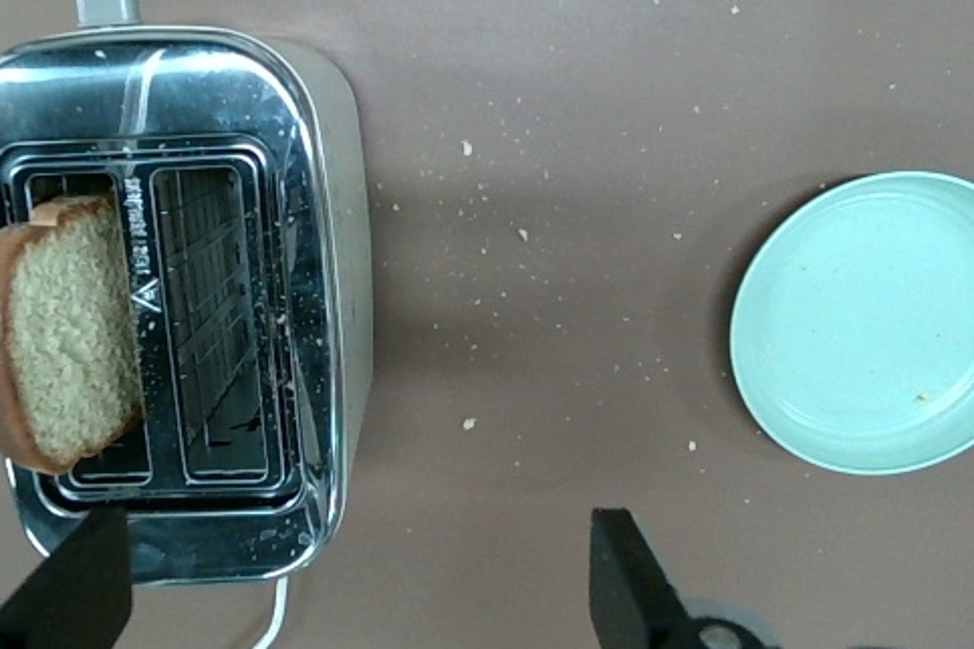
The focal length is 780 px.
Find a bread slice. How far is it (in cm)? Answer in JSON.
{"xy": [49, 337], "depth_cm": 30.2}
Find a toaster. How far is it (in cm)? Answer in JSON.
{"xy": [218, 136], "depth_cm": 30.8}
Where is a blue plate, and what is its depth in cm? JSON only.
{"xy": [892, 327], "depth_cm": 50.4}
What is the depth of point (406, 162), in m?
0.494
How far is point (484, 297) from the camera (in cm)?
51.1
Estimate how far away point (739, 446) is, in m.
0.528
